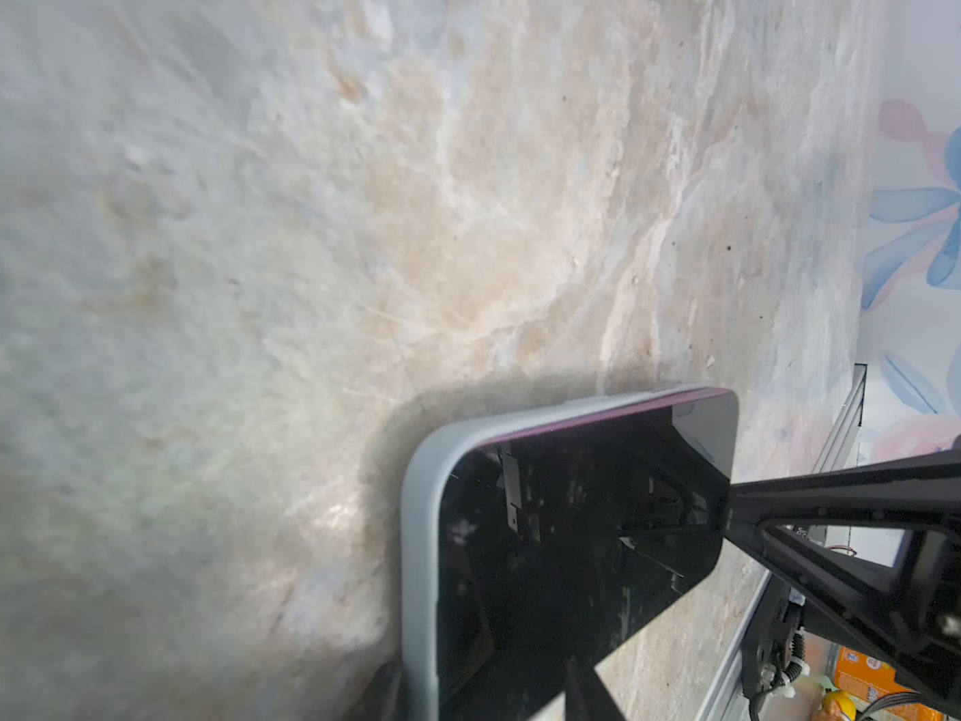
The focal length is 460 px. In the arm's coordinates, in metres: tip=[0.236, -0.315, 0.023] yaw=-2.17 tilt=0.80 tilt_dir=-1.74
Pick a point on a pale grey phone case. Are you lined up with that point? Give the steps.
Pale grey phone case: pixel (418, 567)
Going straight down, the gripper lands at: (470, 676)
Error right in the picture ≈ -0.010 m
Error up in the picture ≈ 0.026 m
Picture right, in the arm's axes = (cos(yaw), sin(yaw)) = (cos(-2.17), sin(-2.17)) = (-0.564, -0.826)
Picture up, in the arm's axes = (-sin(yaw), cos(yaw)) = (0.826, -0.564)
Move = error right × picture right + error up × picture up = -0.010 × (-0.564, -0.826) + 0.026 × (0.826, -0.564) = (0.027, -0.006) m
New position = tip + move = (0.236, -0.315) + (0.027, -0.006) = (0.263, -0.321) m
Length of the move = √(0.027² + (-0.006)²) = 0.028 m
Lined up (within 0.02 m)? 0.028 ≥ 0.02, so no
